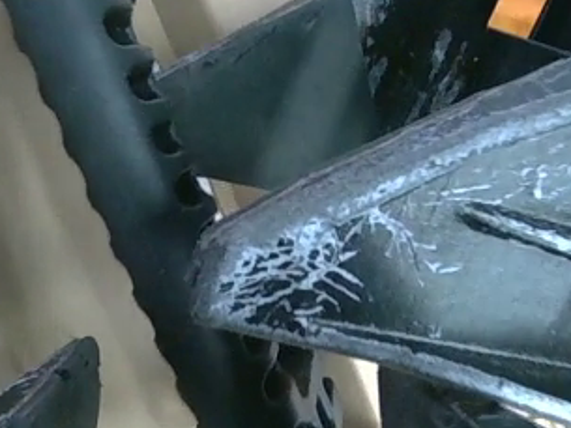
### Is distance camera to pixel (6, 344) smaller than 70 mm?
no

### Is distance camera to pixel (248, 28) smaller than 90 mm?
no

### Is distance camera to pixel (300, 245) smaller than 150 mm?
yes

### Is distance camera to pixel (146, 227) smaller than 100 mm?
no

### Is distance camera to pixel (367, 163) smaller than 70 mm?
no

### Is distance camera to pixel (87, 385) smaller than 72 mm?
no

